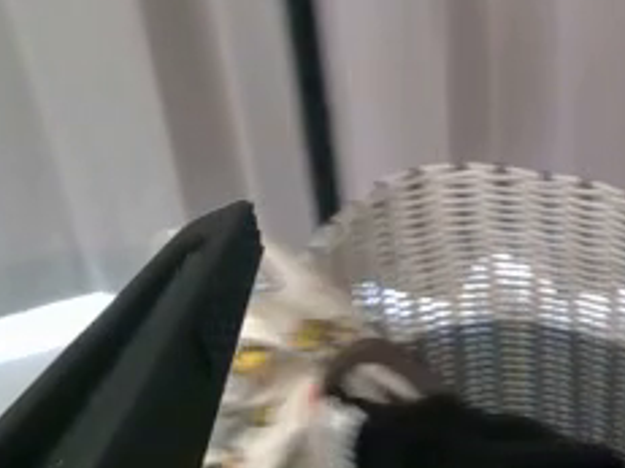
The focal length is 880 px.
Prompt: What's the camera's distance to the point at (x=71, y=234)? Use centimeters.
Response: 133.0

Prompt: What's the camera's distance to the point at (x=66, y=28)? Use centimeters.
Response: 116.1

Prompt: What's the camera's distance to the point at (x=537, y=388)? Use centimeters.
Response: 73.9

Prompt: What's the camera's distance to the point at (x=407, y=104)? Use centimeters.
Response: 112.9

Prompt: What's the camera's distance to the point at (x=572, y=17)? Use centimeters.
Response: 102.4

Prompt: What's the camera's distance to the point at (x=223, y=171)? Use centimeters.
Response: 125.7

